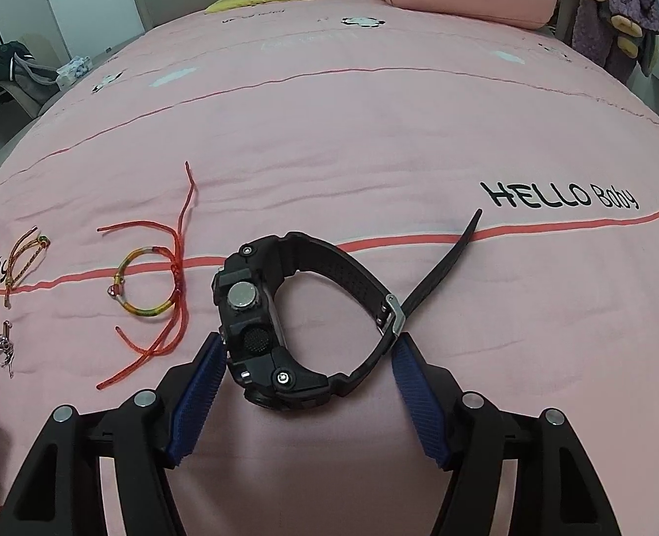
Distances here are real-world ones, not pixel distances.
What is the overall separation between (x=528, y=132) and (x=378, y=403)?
25.9 cm

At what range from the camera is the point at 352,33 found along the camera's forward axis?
40.3cm

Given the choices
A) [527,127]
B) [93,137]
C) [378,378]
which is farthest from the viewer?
[93,137]

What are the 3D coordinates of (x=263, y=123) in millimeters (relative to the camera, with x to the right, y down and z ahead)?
(-52, -119, 224)

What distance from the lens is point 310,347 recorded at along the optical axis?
120mm

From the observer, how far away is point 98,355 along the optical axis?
0.381 ft

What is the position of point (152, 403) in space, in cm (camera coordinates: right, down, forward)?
(-4.7, 3.7, 6.6)

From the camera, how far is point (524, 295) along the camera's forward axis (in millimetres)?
125

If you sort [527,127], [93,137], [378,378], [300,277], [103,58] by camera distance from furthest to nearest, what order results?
[103,58]
[93,137]
[527,127]
[300,277]
[378,378]

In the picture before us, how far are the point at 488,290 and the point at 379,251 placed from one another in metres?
0.06

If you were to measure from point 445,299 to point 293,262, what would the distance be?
0.07 metres

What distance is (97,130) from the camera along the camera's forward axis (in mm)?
282

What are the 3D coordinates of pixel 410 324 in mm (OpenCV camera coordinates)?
(34, 24, 123)

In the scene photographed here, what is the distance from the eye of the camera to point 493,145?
0.640 feet

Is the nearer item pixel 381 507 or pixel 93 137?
pixel 381 507

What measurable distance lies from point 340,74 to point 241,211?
0.720 feet

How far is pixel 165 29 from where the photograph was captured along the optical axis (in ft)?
2.62

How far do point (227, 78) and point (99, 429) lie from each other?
380 mm

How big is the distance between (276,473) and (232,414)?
29mm

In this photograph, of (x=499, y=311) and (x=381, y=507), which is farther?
(x=499, y=311)

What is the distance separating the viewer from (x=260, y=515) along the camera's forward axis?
8.0cm

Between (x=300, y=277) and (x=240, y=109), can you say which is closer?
(x=300, y=277)

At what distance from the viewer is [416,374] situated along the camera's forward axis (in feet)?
0.29
